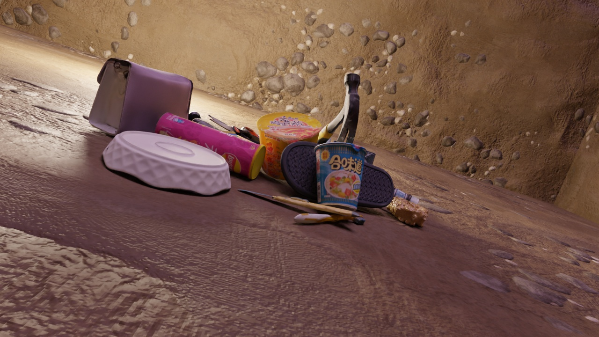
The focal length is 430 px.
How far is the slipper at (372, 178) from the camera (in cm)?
87.8
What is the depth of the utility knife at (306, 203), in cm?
72.5
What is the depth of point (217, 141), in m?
0.811
